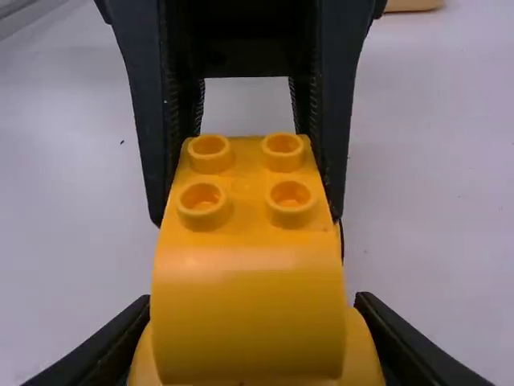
<question>the move, not forward, that aims the claw at the yellow block at (x=246, y=301)? (in cm) Digits only. Positive means right and up.</question>
<answer>-0.2, 3.3</answer>
